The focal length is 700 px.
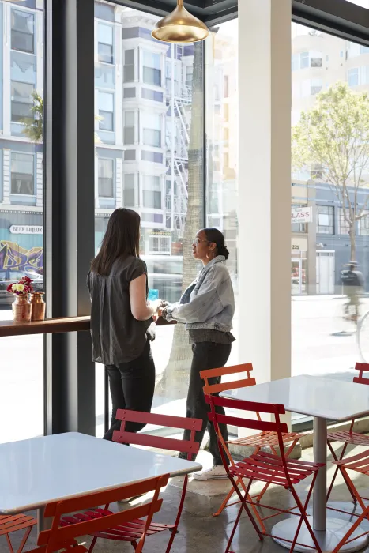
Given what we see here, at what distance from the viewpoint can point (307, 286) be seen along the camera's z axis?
6793mm

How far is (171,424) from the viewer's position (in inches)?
133

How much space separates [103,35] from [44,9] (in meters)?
0.53

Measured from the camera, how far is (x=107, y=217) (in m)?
5.59

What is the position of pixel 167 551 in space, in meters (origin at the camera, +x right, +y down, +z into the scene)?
(-0.07, 1.09, 2.79)

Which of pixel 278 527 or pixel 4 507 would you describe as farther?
pixel 278 527

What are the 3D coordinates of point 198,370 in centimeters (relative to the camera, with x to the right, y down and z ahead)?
(11, 70, 523)

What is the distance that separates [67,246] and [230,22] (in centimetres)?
269

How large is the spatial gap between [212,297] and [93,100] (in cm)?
172

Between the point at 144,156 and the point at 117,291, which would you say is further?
the point at 144,156

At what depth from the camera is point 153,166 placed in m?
6.00

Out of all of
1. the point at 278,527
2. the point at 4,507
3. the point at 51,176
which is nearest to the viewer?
the point at 4,507

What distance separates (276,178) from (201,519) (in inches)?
105

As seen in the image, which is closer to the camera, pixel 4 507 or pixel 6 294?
pixel 4 507

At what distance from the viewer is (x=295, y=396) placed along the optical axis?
13.6 ft

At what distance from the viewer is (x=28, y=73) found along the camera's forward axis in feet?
16.8

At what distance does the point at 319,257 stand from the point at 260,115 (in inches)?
73.3

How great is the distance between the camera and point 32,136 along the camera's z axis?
5.16m

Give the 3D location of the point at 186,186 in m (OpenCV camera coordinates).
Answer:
(0.02, -0.80, 6.30)

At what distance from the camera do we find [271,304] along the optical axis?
18.3 ft

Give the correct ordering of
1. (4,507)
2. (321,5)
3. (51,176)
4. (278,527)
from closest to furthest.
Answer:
(4,507), (278,527), (51,176), (321,5)

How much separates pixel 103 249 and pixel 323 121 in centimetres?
327

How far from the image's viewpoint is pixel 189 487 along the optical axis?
5074 millimetres
